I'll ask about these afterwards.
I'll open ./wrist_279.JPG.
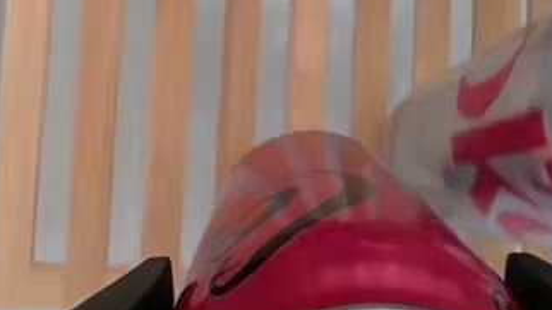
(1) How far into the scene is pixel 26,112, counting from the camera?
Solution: In camera coordinates, pixel 26,112 has a depth of 208 mm.
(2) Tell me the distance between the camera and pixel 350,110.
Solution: The distance between the camera and pixel 350,110 comes out to 232 mm.
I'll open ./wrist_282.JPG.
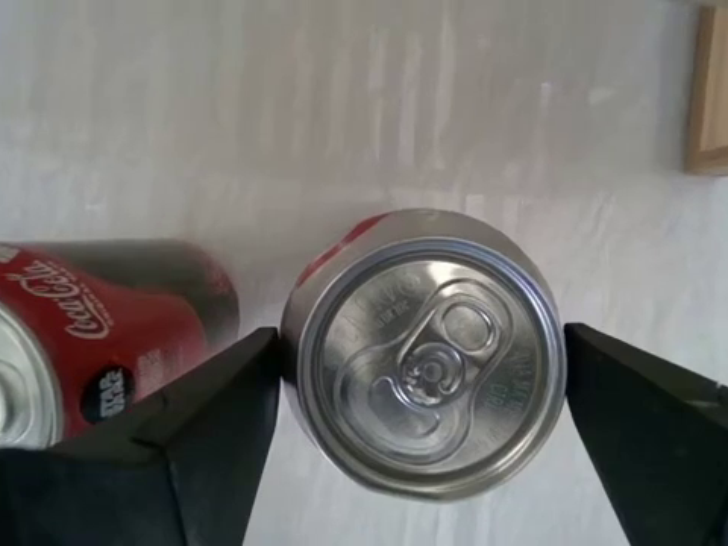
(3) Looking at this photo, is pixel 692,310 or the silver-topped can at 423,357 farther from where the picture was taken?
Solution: Seen from the camera, of pixel 692,310 and the silver-topped can at 423,357 the further one is pixel 692,310.
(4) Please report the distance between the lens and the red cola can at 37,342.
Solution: The red cola can at 37,342 is at a depth of 93 mm.
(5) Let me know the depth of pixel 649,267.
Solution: The z-distance from the camera to pixel 649,267 is 218 mm.
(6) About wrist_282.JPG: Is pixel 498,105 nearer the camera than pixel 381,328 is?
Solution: No
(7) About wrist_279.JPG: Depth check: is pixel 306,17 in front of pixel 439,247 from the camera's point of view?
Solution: No
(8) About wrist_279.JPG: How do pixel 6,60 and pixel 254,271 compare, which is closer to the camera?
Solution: Looking at pixel 6,60 and pixel 254,271, what sits nearer the lens is pixel 254,271.
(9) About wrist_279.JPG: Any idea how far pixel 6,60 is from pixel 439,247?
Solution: Going straight from pixel 6,60 to pixel 439,247 covers 182 mm.
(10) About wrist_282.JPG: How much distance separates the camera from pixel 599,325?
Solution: The distance from the camera to pixel 599,325 is 219 mm.
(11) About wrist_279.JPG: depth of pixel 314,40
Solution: The scene depth at pixel 314,40 is 229 mm.
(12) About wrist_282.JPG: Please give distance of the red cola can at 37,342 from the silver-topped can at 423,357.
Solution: The red cola can at 37,342 and the silver-topped can at 423,357 are 73 mm apart.
